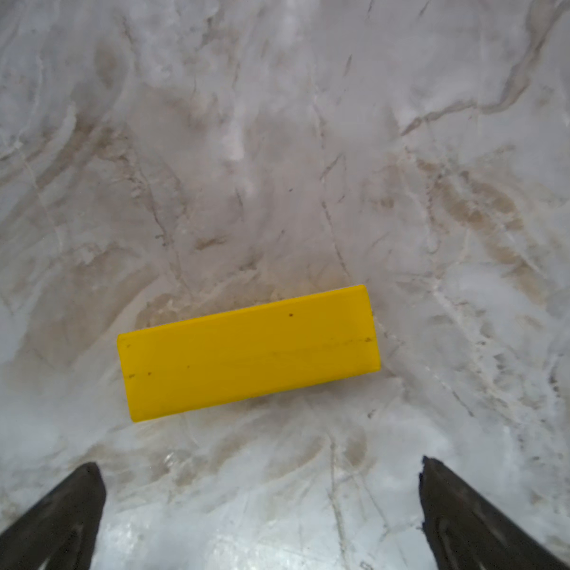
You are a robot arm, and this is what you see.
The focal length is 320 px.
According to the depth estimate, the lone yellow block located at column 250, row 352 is 4.5 in from the camera.
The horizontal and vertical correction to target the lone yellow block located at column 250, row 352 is 0.1 in to the left and 0.8 in up.
